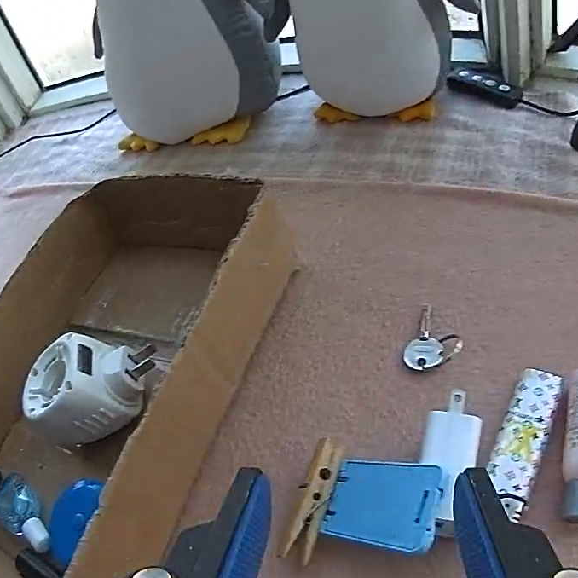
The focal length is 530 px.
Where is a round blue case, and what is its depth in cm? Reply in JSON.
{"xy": [76, 511], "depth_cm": 24.0}
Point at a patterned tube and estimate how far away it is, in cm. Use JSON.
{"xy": [519, 436], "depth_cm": 23.4}
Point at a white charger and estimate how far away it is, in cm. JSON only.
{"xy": [452, 440], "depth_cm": 21.3}
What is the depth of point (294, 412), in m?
0.276
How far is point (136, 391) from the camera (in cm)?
26.9
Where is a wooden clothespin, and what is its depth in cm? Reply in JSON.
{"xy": [311, 507], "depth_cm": 22.9}
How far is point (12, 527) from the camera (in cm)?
24.3
